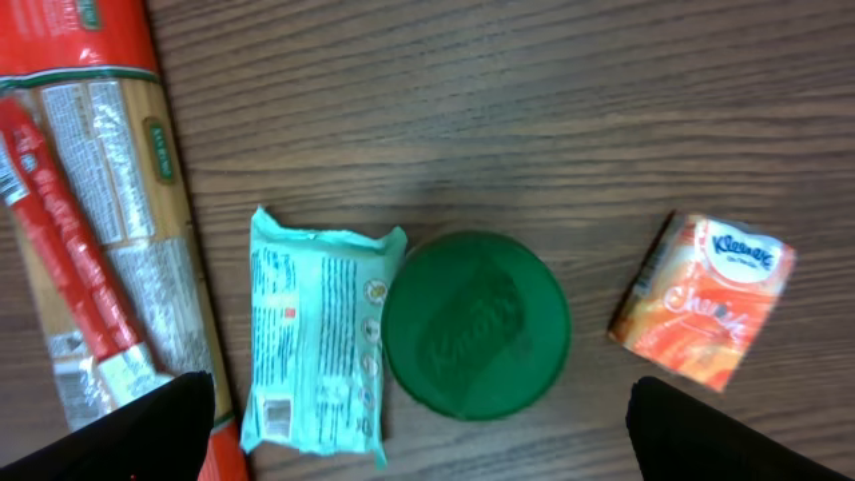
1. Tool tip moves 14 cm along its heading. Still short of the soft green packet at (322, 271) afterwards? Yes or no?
No
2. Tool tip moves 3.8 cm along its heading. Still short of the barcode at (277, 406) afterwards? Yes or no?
Yes
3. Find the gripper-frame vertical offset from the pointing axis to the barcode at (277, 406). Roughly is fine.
Nudge it 10 cm down.
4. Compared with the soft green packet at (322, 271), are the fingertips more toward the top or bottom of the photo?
The fingertips are closer to the bottom edge than the soft green packet at (322, 271).
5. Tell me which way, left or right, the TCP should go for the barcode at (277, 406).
Should be left.
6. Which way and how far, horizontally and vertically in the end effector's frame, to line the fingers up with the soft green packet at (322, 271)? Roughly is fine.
Move the gripper 5 cm left and 3 cm down.
